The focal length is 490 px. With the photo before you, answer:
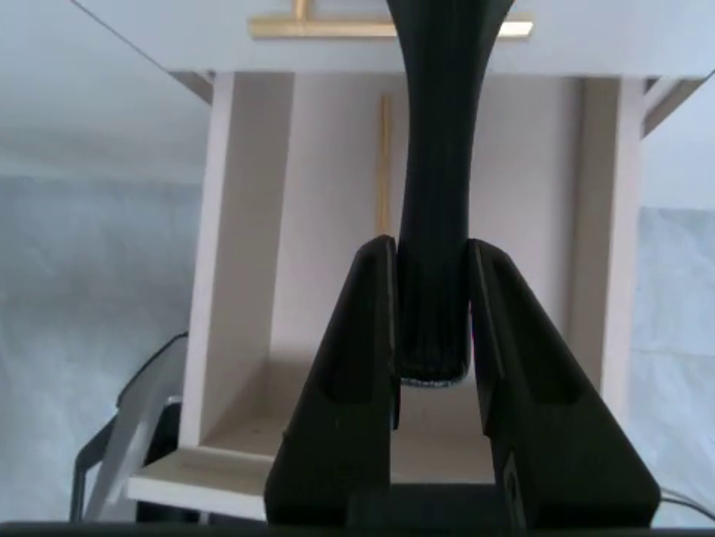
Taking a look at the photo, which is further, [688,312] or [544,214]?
[688,312]

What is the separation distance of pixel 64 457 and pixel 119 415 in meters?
0.427

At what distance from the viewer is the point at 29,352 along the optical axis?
1066 millimetres

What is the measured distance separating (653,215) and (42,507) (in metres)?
1.320

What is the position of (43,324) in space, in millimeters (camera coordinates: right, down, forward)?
(-649, 116, 1061)

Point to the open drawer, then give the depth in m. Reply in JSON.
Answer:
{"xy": [307, 299], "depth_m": 0.548}

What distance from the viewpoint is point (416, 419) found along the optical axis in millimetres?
499

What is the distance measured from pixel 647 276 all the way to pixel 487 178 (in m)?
0.471

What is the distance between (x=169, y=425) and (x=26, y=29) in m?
0.552

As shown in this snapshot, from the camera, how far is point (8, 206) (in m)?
1.083

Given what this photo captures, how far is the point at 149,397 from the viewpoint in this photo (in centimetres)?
71.2

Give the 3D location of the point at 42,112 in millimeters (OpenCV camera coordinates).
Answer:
(-304, -151, 493)

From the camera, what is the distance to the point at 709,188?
579mm

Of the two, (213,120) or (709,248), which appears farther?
(709,248)

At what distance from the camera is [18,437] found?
106.7 centimetres

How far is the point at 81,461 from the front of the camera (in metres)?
0.775

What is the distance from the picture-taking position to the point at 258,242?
51.2cm

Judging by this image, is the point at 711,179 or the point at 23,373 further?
the point at 23,373

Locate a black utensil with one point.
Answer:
(434, 149)
